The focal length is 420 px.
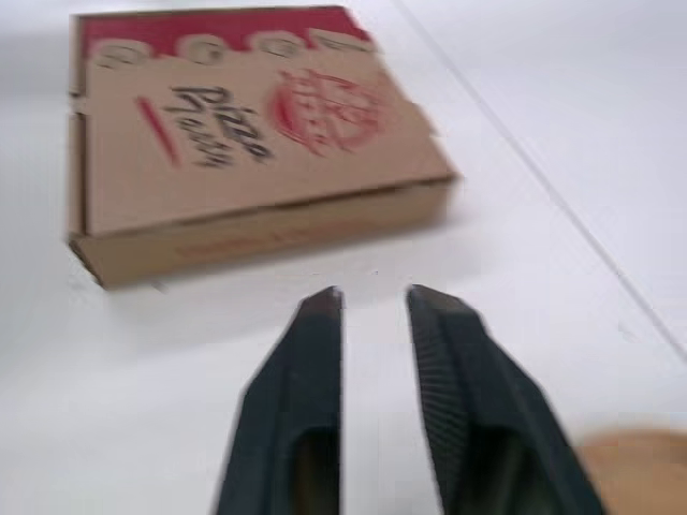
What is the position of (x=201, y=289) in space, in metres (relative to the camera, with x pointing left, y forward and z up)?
(0.072, 0.212, -0.015)

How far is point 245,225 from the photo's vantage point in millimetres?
203

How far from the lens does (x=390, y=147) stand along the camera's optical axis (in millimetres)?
231

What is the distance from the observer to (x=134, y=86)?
234 mm

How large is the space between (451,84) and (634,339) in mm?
226

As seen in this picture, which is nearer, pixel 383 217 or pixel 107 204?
pixel 107 204

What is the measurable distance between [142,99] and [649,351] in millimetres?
307

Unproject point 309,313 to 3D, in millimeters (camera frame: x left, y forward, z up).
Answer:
(6, 78, -10)

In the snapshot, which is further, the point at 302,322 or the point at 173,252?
the point at 173,252

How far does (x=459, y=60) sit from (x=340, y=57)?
0.138 metres

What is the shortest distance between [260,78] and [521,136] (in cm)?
19.1

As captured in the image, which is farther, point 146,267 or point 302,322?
point 146,267

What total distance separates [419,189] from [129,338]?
6.34 inches

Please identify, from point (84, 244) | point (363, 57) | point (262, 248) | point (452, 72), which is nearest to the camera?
point (84, 244)

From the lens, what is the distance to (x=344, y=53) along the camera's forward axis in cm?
27.1

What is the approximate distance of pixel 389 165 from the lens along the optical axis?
223 mm

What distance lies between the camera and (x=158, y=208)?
19.0 centimetres

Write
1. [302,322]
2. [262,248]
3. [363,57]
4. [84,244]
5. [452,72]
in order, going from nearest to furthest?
[302,322], [84,244], [262,248], [363,57], [452,72]

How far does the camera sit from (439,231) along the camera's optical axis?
24.9 centimetres

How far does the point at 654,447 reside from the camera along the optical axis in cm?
18.6

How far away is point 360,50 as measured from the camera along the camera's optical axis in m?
0.274

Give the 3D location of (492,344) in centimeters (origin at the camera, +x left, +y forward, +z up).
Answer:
(-2.5, 7.0, -1.4)

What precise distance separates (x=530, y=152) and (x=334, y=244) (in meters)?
0.167
